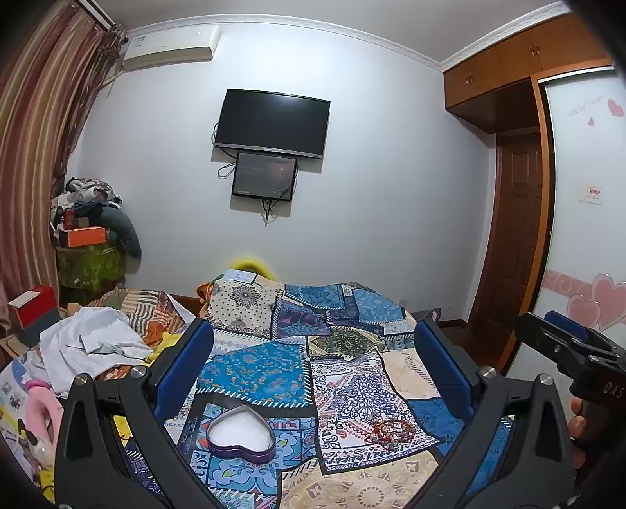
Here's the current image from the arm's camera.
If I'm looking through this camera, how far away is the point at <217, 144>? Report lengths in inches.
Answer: Roughly 54.1 in from the viewpoint.
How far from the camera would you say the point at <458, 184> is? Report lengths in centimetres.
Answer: Depth: 180.3 cm.
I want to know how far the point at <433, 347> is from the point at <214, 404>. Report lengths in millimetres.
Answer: Close to 391 mm.
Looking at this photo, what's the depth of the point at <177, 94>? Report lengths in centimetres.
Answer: The camera is 128.9 cm from the point at <177, 94>.
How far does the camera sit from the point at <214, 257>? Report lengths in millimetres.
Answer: Depth: 1583 mm.
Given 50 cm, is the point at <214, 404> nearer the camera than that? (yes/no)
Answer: Yes.
